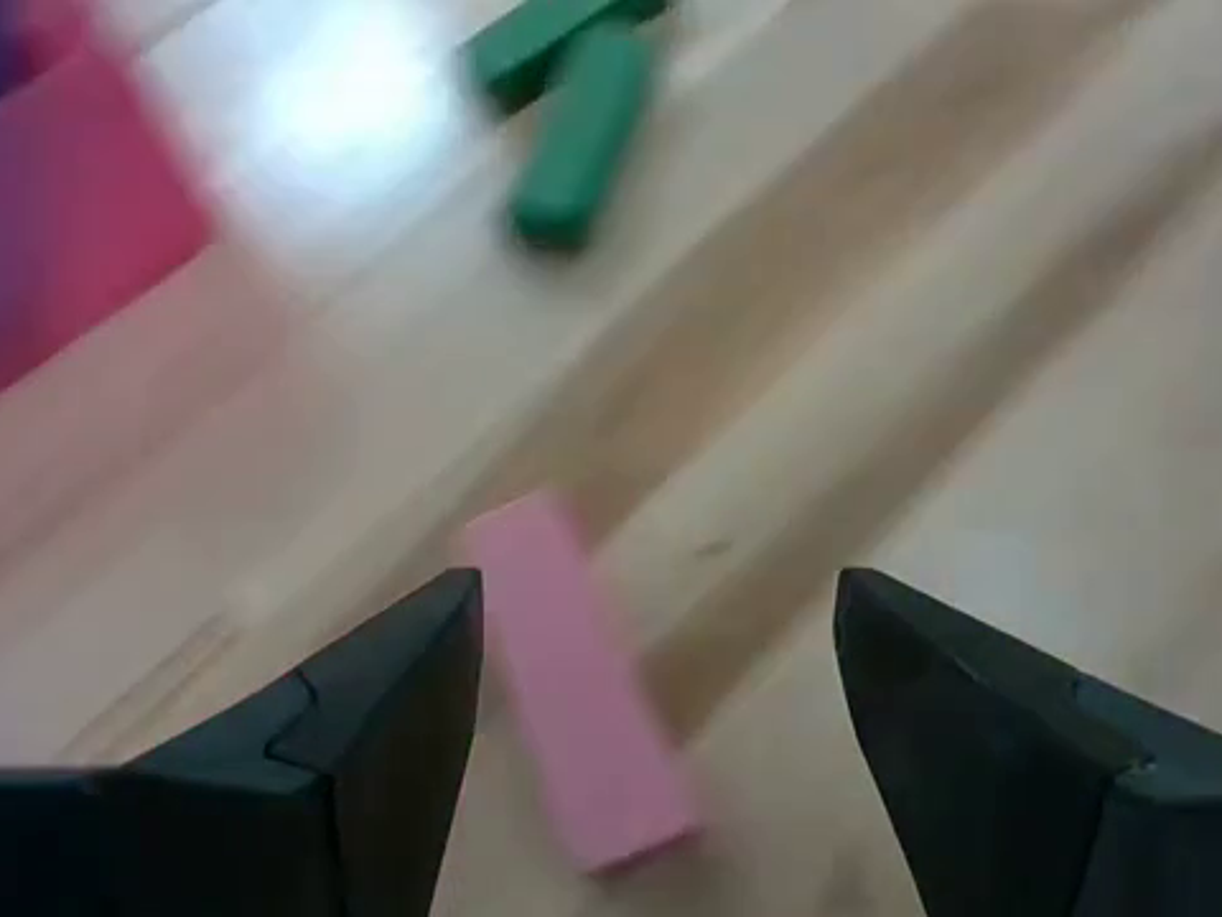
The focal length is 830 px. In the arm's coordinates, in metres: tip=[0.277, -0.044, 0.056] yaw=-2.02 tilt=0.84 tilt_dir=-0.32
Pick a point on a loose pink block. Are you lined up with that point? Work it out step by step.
Loose pink block: at (576, 686)
Going straight down, the gripper lands at: (693, 715)
Offset right in the image: about -0.023 m
Offset up in the image: about 0.003 m
Image right, in the arm's axes = (cos(yaw), sin(yaw)) = (cos(-2.02), sin(-2.02)) = (-0.434, -0.901)
Image up, in the arm's axes = (-sin(yaw), cos(yaw)) = (0.901, -0.434)
Move = offset right * image right + offset up * image up = -0.023 * (-0.434, -0.901) + 0.003 * (0.901, -0.434) = (0.013, 0.019) m
Goal = tip + move = (0.277, -0.044) + (0.013, 0.019) = (0.290, -0.025) m
Distance to move = sqrt(0.013^2 + 0.019^2) = 0.023 m
Lined up (within 0.02 m)? 0.023 >= 0.02, so no
